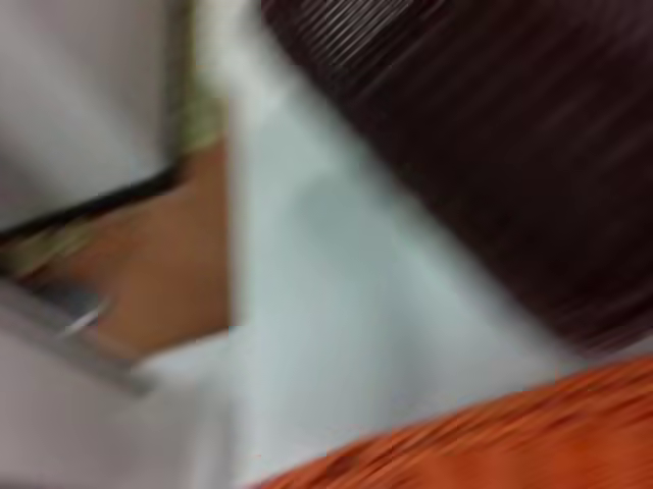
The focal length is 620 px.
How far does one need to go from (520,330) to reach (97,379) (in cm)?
70.0

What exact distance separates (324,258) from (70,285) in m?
1.34

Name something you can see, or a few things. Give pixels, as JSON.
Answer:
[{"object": "brown basket", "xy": [491, 142]}, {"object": "orange basket", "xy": [510, 437]}]

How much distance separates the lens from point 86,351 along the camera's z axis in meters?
0.84

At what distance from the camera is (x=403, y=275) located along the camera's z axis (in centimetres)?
36.2

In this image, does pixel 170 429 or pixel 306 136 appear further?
pixel 170 429

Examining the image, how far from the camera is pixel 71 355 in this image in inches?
32.48

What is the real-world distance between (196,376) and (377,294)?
60.2 centimetres

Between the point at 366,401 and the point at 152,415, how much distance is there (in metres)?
0.63

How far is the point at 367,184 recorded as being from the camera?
1.293 feet

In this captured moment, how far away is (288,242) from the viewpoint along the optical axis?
0.40m

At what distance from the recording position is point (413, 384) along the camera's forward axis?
0.34 metres

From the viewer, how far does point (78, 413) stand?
0.84m

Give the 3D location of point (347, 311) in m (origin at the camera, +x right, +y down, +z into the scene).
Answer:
(0.008, 0.039, 0.364)

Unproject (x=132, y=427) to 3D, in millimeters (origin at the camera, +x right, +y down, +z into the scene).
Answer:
(-282, 254, 872)

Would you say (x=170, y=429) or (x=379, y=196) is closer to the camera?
(x=379, y=196)

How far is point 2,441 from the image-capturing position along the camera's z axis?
744 mm
